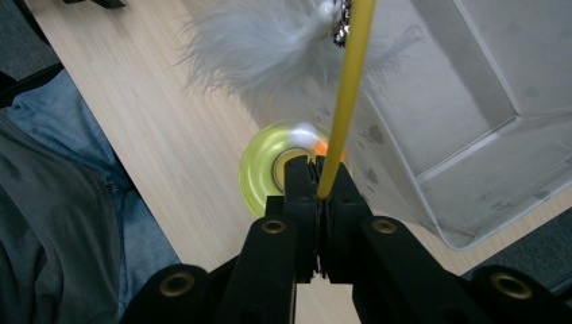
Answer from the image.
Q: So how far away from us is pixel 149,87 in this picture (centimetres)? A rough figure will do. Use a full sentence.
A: Measured from the camera, pixel 149,87 is 43 centimetres away.
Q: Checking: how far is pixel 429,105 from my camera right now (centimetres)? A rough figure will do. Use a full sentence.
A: Pixel 429,105 sits 44 centimetres from the camera.
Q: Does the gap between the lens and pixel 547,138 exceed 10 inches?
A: yes
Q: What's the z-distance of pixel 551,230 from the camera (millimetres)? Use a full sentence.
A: Along the camera's viewing axis, pixel 551,230 is 1082 millimetres out.
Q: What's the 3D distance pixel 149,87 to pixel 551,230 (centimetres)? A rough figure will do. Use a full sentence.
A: A string stretched from pixel 149,87 to pixel 551,230 would measure 140 centimetres.
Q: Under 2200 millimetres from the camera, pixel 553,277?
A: yes
